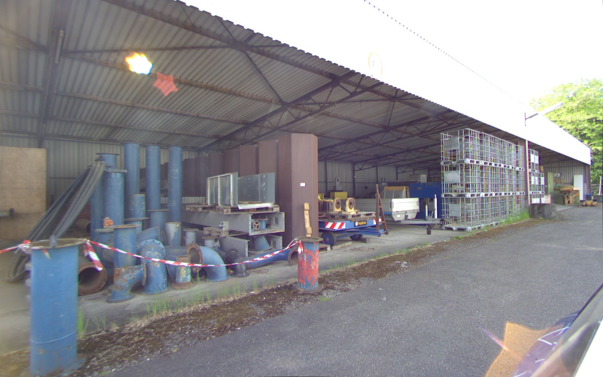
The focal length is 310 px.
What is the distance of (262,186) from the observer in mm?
6612

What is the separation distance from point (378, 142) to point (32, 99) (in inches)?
731

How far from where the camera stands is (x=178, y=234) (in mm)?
7496

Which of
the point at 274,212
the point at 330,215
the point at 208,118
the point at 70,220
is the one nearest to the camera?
the point at 70,220

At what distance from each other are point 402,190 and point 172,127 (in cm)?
1135

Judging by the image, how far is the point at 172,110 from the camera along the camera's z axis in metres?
12.6

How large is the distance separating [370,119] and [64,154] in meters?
15.2

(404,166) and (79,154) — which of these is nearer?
(79,154)

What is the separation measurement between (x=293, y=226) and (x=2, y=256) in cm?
689

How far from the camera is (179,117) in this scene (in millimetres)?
13678

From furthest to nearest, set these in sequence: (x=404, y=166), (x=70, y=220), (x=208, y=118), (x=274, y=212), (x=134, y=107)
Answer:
(x=404, y=166)
(x=208, y=118)
(x=134, y=107)
(x=274, y=212)
(x=70, y=220)

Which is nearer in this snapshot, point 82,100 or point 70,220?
point 70,220

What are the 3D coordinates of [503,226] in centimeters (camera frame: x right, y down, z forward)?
(768, 151, 1161)

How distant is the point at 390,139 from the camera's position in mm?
21570

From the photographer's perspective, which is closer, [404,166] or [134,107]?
[134,107]

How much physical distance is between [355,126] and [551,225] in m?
9.75

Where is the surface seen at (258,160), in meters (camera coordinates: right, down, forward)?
(-1.00, -0.60, 8.09)

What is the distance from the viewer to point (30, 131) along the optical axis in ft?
45.8

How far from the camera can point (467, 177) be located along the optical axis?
1178 cm

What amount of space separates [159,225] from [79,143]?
12.5 metres

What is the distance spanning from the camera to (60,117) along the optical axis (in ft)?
40.8

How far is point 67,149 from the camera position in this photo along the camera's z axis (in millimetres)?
14935

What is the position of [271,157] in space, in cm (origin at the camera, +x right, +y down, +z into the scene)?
(-65, -65, 781)
